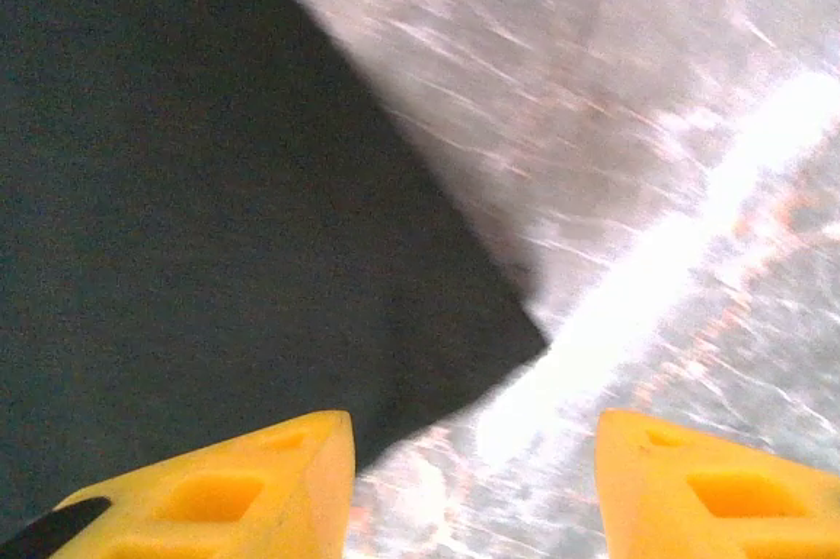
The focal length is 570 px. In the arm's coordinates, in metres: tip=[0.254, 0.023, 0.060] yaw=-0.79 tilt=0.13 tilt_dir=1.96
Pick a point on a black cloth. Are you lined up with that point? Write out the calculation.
Black cloth: at (238, 256)
Going straight down, the gripper lands at: (497, 294)
Offset right in the image ≈ -0.063 m
Offset up in the image ≈ 0.007 m
Image right, in the arm's axes = (cos(yaw), sin(yaw)) = (cos(-0.79), sin(-0.79)) = (0.704, -0.710)
Image up, in the arm's axes = (-sin(yaw), cos(yaw)) = (0.710, 0.704)
Move = offset right · image right + offset up · image up = -0.063 · (0.704, -0.710) + 0.007 · (0.710, 0.704) = (-0.039, 0.050) m
Target = tip + move = (0.254, 0.023) + (-0.039, 0.050) = (0.215, 0.073) m
Distance to move = √((-0.039)² + 0.050²) = 0.063 m
Lined up (within 0.02 m)? 0.063 ≥ 0.02, so no
